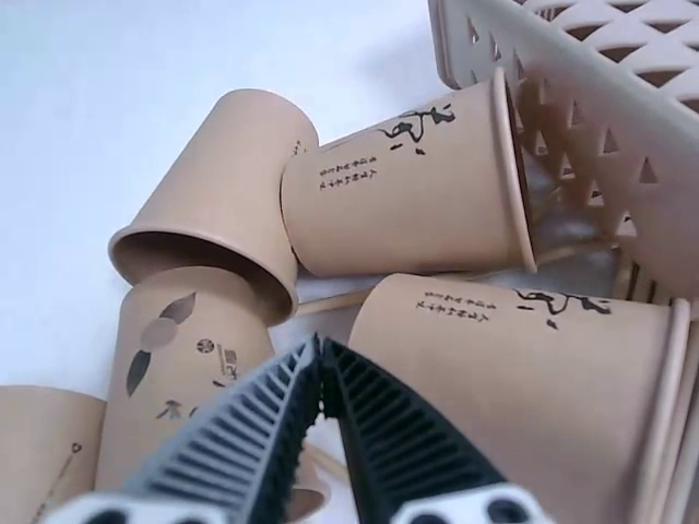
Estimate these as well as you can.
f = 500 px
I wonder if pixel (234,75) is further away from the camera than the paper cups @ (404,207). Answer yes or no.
yes

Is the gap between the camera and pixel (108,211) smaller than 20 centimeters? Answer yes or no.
no

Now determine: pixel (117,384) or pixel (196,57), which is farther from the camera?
Pixel (196,57), I'd say.

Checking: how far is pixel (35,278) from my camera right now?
Looks like 24.5 centimeters.

